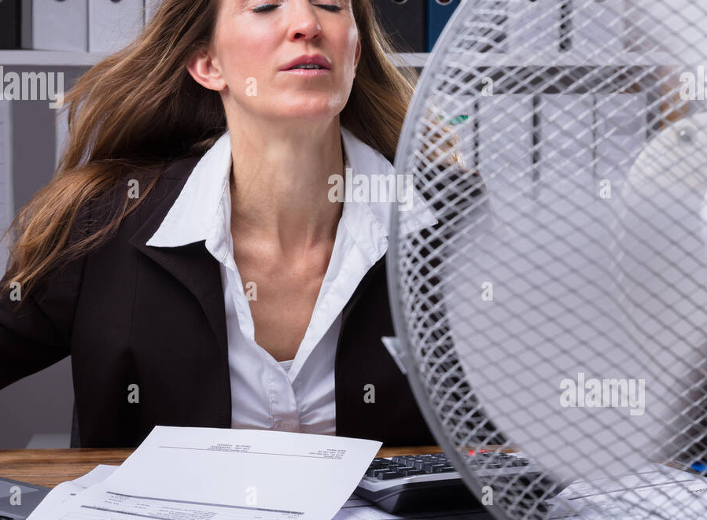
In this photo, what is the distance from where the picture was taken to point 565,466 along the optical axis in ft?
1.76

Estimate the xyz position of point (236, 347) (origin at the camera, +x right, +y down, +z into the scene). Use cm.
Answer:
(-15, 11, 116)

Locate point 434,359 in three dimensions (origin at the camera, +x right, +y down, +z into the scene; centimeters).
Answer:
(5, 6, 56)

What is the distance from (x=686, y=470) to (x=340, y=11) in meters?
0.75

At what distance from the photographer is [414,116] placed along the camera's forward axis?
0.51 metres

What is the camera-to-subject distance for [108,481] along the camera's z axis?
0.76 metres

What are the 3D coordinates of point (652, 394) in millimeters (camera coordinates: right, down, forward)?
(184, 82, 544)

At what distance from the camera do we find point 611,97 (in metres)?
0.54

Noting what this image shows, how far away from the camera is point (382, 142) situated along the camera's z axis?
1.38 metres

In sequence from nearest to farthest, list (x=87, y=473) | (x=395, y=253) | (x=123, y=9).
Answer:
(x=395, y=253) → (x=87, y=473) → (x=123, y=9)

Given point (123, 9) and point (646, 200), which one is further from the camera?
point (123, 9)

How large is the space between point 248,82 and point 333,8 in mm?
144

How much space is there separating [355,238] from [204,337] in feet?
0.81

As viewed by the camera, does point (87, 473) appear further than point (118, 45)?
No

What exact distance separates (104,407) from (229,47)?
0.51 metres

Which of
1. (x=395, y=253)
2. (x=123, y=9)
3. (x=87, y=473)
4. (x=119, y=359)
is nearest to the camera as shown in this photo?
(x=395, y=253)

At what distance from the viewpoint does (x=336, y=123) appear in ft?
4.11

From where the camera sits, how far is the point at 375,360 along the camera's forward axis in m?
1.18

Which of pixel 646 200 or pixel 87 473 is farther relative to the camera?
pixel 87 473

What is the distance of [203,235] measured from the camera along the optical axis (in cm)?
117

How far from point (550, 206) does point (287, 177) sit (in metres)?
0.75

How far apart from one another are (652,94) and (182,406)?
2.59 ft

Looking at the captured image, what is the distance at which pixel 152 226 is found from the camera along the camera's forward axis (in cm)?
123
